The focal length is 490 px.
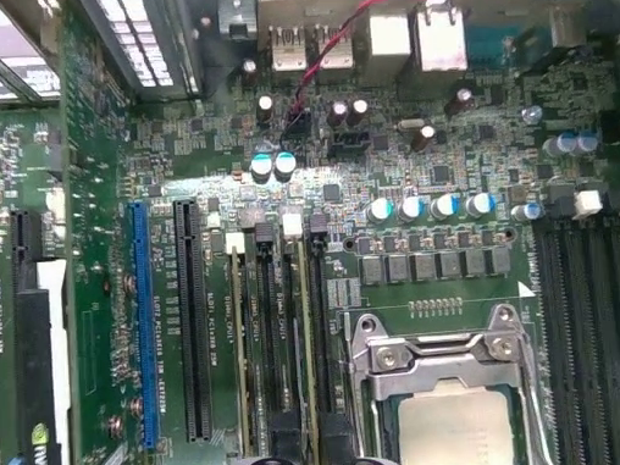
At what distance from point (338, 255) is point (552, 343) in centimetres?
9.3

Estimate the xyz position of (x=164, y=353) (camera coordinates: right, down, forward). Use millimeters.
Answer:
(-56, 46, 181)

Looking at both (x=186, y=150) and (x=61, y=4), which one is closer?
(x=61, y=4)

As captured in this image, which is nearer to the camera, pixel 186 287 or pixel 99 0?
pixel 99 0

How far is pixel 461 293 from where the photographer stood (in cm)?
19.7

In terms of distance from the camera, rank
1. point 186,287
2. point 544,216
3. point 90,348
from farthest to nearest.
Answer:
1. point 544,216
2. point 186,287
3. point 90,348

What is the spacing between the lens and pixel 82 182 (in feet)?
0.405

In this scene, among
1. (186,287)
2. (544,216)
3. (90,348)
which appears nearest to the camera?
(90,348)

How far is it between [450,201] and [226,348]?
0.341 ft

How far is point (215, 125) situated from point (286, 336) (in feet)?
0.290

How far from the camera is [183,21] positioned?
0.148 metres

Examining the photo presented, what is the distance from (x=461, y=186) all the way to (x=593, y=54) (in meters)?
0.085

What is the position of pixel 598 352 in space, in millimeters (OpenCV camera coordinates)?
(115, 48, 198)

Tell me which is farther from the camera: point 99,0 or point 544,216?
point 544,216

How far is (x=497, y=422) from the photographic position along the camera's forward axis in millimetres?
185

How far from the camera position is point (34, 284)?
0.384 feet

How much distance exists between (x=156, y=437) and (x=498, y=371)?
133mm

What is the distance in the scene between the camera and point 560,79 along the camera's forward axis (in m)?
0.215

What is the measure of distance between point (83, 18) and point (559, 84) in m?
0.188

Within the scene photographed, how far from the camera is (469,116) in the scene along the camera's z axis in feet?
0.680

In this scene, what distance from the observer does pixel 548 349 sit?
19.8 cm

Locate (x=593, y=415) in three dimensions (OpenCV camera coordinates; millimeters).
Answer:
(113, 73, 195)

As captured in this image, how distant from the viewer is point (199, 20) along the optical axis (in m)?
0.171
